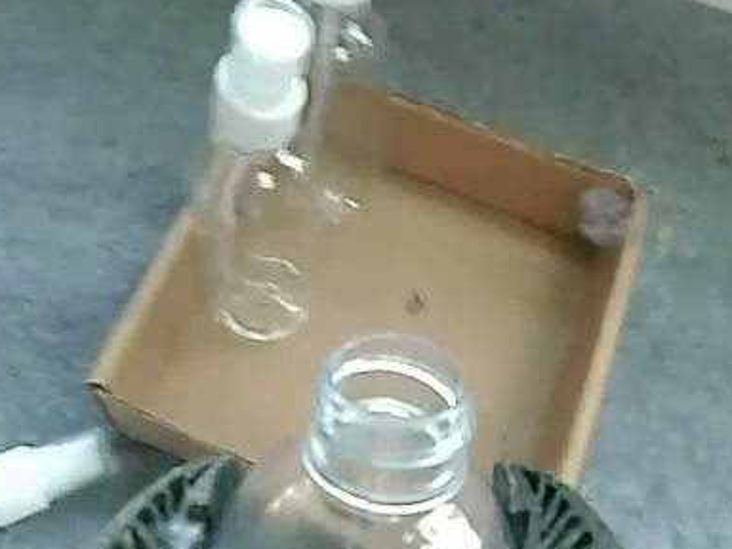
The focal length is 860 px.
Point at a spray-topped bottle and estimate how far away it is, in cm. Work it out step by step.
Location: (254, 204)
Edge pixels: (204, 167), (305, 167)
Size in the image = 305 − 204 = 101 px
Real size ≈ 3.0 cm
Distance = focal length × real size / size in the image = 860 × 3.0 / 101 = 25.5 cm
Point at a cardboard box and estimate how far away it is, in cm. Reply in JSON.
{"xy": [467, 252], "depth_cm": 34.9}
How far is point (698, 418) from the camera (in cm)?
32.8
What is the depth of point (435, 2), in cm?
41.2
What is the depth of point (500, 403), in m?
0.320
